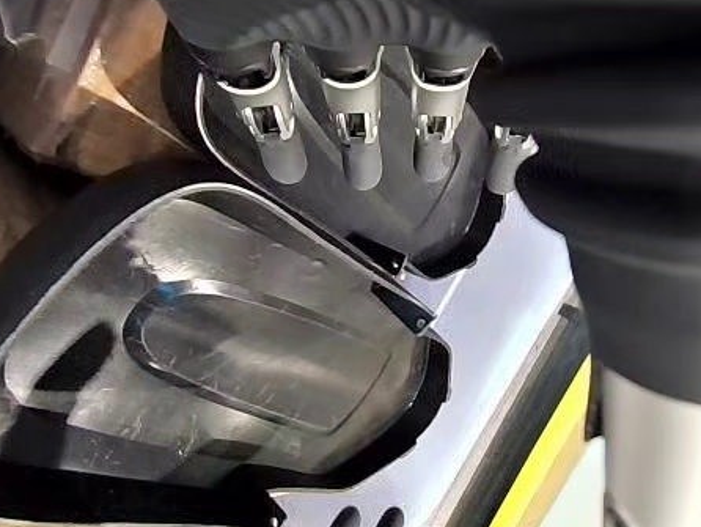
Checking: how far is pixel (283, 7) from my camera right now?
~8.1 cm.
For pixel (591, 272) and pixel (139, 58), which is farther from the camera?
Pixel (139, 58).
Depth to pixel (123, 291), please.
~20.7 cm.
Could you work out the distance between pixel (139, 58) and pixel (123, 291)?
~9.1 cm.
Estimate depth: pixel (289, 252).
~24.4 cm.
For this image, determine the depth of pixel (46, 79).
~20.7 cm.
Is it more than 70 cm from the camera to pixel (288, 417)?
No.
